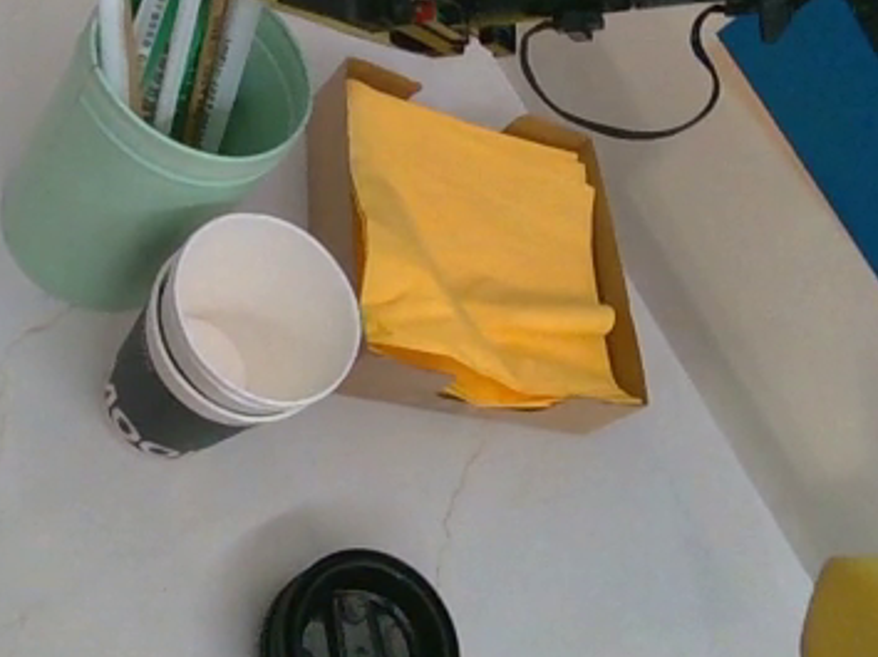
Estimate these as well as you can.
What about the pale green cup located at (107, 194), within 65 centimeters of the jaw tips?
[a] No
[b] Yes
[b]
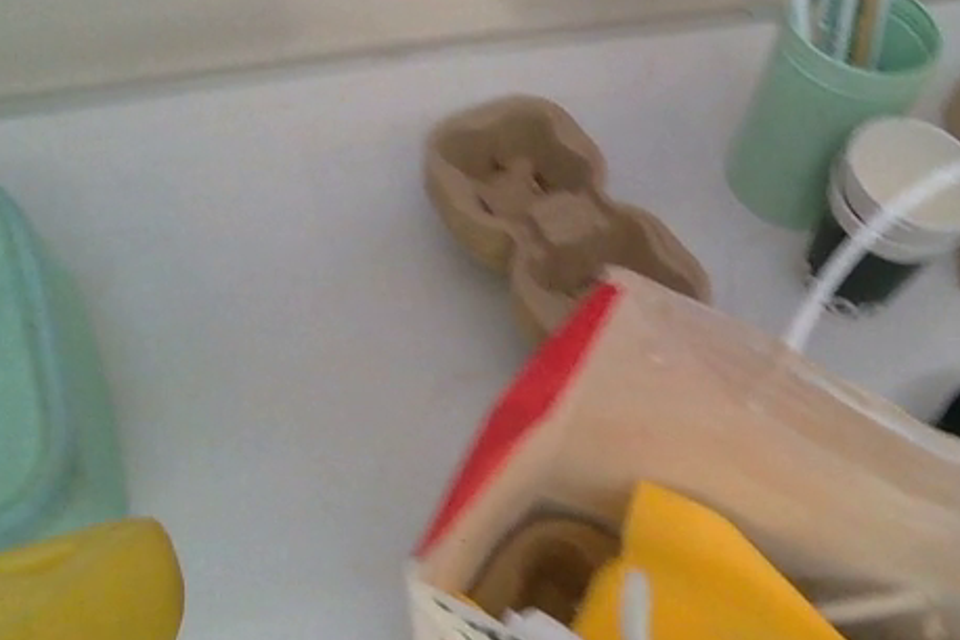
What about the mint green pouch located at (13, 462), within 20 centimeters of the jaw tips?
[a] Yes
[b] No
[b]
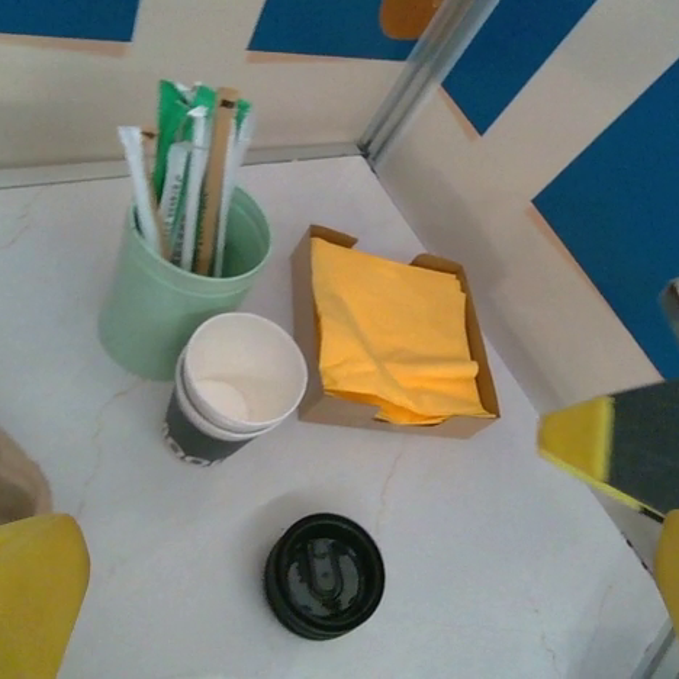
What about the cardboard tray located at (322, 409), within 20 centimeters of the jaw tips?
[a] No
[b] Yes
[a]
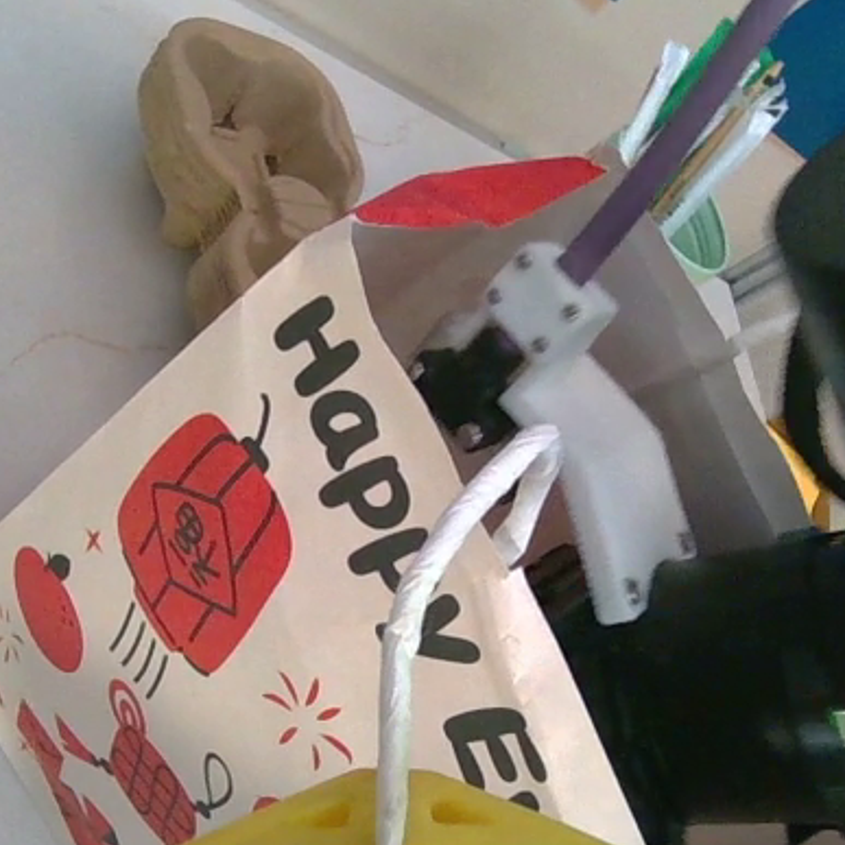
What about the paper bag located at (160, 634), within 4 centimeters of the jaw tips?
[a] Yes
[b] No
[b]
